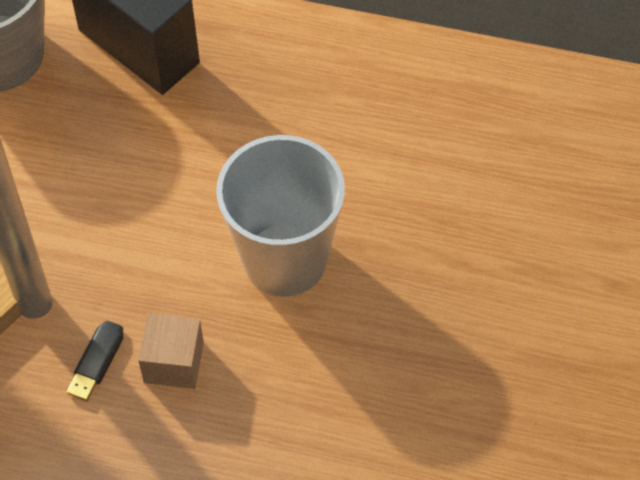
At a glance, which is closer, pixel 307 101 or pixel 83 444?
pixel 83 444

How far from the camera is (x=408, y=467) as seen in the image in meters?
0.920

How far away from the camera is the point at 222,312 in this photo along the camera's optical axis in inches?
38.11

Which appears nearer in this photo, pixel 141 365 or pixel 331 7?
pixel 141 365

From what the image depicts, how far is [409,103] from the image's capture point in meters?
1.037

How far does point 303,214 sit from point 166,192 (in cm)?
8.7

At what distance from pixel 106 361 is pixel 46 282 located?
2.21 inches

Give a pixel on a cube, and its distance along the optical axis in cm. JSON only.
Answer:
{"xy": [171, 350], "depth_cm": 92.4}

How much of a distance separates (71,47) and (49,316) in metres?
0.188

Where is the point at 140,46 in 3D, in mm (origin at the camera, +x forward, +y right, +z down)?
(1012, -107, -115)

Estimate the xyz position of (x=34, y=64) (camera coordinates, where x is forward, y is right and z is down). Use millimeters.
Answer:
(1042, -175, -107)

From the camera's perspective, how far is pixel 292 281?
951 mm

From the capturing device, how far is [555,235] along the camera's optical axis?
3.248 ft

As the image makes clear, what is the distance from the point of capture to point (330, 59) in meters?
1.054

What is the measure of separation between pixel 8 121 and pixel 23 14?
0.081 metres

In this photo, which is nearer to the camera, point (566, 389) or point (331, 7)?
point (566, 389)

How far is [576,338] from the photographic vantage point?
95.7cm

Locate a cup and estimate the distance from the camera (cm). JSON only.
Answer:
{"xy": [281, 207], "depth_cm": 97.9}

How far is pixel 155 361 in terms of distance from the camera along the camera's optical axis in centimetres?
92.1
